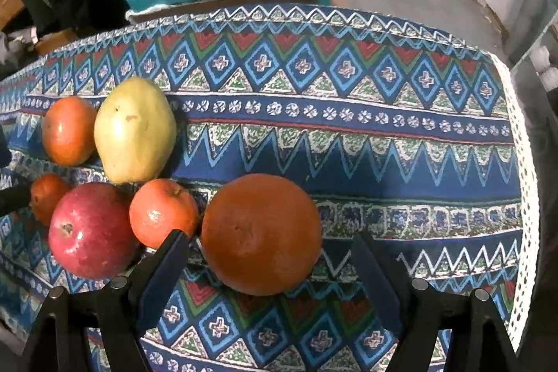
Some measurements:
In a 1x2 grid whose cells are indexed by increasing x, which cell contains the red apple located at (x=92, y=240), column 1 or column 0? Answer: Column 0.
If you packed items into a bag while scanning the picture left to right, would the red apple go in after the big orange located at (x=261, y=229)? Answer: No.
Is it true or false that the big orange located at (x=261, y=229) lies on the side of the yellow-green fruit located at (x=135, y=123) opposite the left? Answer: True.
